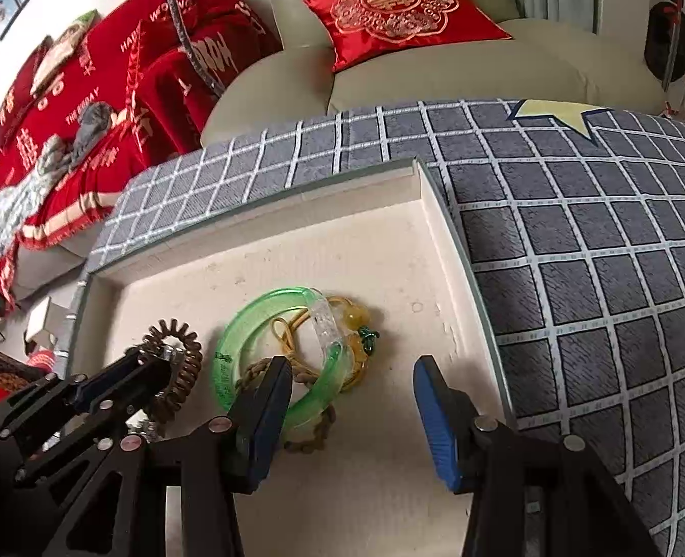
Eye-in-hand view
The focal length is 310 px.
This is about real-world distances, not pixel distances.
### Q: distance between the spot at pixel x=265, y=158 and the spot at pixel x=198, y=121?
Around 53.4 cm

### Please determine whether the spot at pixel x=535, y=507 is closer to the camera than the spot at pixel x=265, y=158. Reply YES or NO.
YES

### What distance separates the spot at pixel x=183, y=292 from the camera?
Around 20.9 cm

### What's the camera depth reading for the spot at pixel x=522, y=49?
Around 42.8 cm

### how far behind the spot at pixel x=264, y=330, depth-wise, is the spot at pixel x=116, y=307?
Around 5.6 cm

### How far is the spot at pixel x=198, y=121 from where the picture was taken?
Around 63.8 cm

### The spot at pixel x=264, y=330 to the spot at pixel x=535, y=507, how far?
Around 17.1 cm

